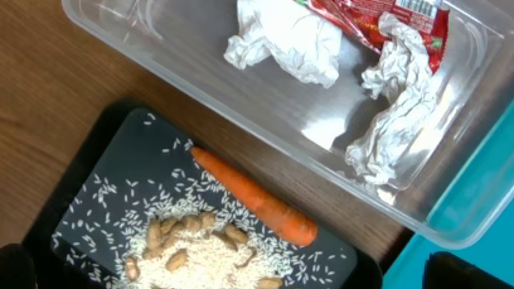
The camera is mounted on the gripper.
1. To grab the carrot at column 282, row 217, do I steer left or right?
Confirmed: right.
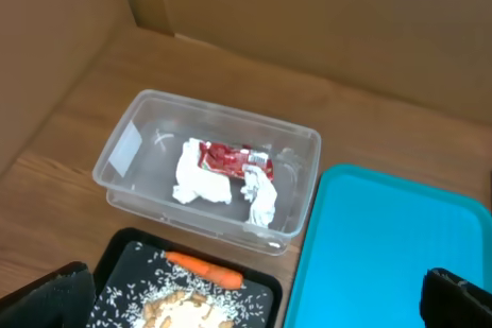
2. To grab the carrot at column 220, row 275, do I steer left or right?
Confirmed: left.
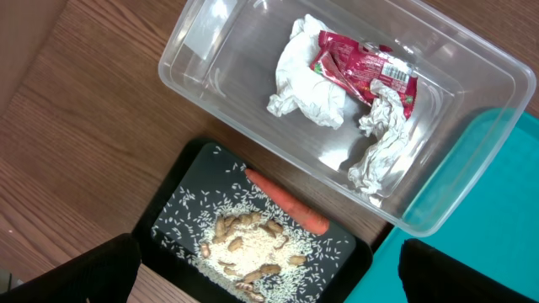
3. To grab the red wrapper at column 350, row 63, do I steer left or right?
Confirmed: right.
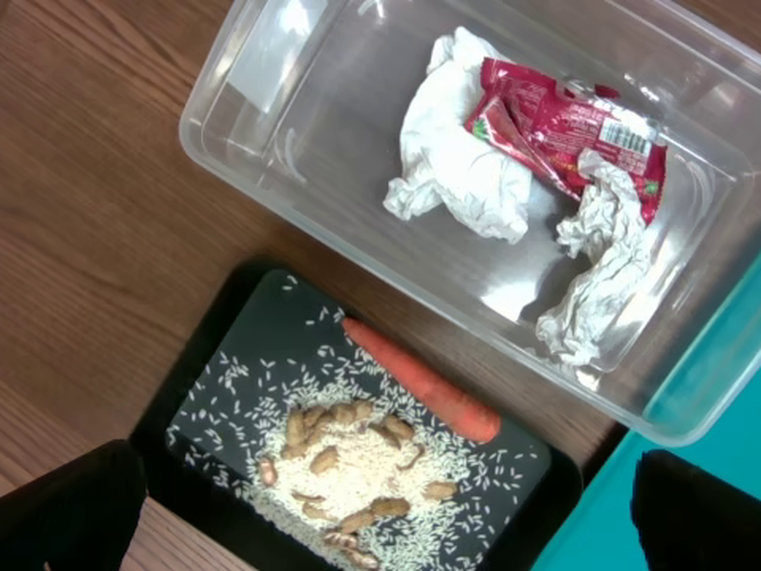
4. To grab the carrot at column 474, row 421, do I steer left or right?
Confirmed: right.
